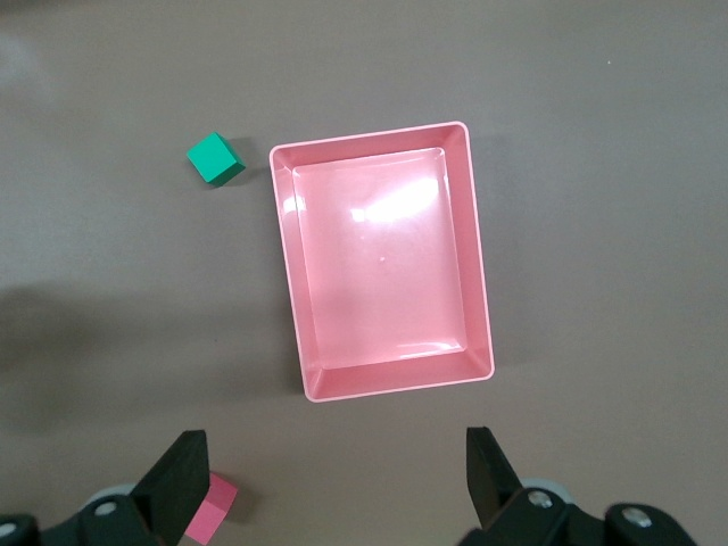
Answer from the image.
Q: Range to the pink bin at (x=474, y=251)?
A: 552 millimetres
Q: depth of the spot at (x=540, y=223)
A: 630 millimetres
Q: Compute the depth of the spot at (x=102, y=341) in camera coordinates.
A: 646 millimetres
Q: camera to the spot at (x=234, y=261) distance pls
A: 635 millimetres
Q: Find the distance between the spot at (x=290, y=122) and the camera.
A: 616 millimetres
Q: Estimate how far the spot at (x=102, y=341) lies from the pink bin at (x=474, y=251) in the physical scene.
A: 549 millimetres
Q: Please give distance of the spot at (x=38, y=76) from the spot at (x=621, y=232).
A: 855 millimetres
